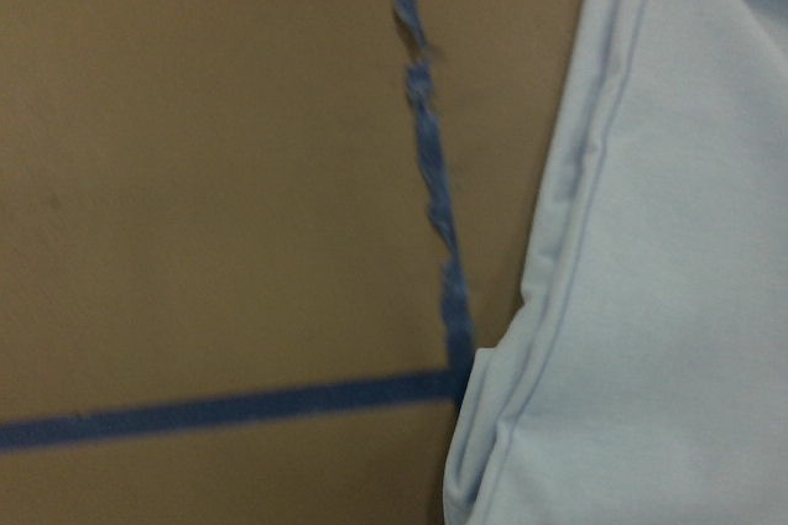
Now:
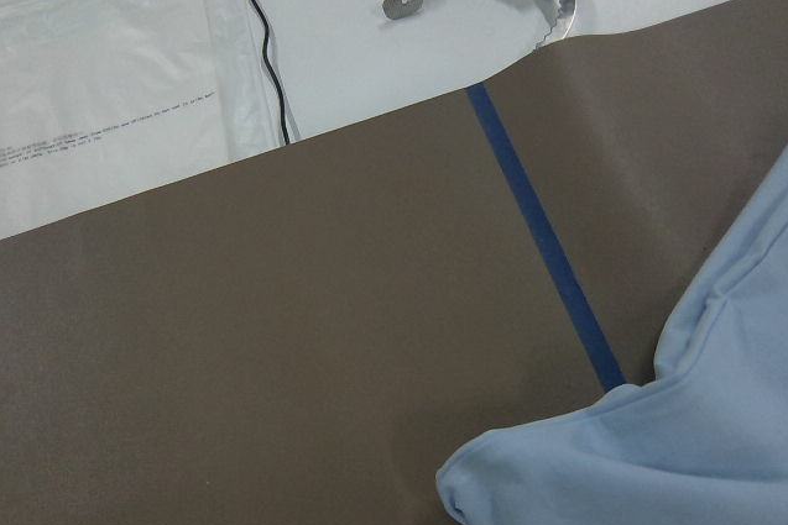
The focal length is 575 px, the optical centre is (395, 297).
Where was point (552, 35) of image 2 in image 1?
out of view
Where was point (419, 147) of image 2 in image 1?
out of view
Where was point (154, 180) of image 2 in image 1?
out of view
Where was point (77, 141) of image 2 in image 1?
out of view
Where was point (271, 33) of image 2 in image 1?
out of view
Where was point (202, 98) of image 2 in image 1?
out of view
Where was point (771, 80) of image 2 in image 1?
out of view
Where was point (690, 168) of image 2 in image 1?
out of view
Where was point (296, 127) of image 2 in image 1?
out of view
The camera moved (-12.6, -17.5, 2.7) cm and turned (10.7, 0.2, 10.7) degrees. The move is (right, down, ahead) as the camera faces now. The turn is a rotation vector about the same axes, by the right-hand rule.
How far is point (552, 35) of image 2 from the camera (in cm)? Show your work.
Match in image 1: out of view, so can't triangulate
Depth by eye ≈ 44.9 cm
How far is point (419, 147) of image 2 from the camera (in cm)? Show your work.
Match in image 1: out of view, so can't triangulate
Depth by eye ≈ 31.1 cm
